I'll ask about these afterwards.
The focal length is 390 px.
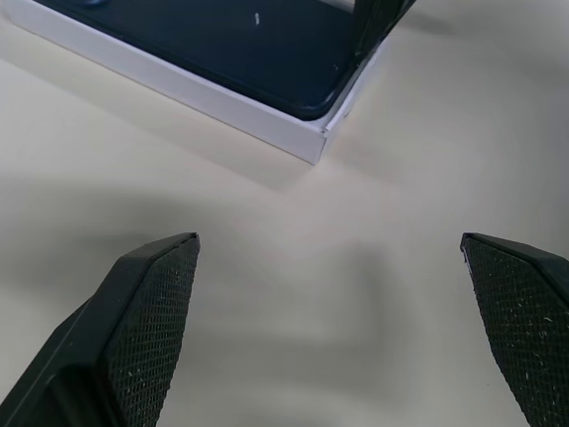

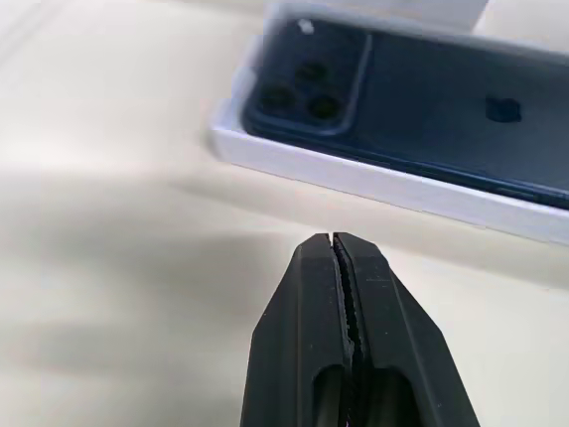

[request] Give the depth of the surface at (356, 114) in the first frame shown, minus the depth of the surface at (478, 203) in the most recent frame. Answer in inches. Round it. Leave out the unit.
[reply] 2
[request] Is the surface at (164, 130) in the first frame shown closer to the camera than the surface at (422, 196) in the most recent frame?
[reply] no
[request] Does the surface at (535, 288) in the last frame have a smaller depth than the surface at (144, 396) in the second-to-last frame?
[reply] no
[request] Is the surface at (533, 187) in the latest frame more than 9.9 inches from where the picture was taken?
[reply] no
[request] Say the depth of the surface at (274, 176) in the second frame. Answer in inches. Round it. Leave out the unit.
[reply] 6
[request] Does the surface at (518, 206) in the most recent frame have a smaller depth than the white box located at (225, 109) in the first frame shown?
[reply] yes
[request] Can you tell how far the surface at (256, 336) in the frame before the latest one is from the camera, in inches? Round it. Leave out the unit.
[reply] 5
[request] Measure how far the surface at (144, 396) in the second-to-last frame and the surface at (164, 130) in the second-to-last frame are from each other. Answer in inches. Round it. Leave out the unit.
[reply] 5
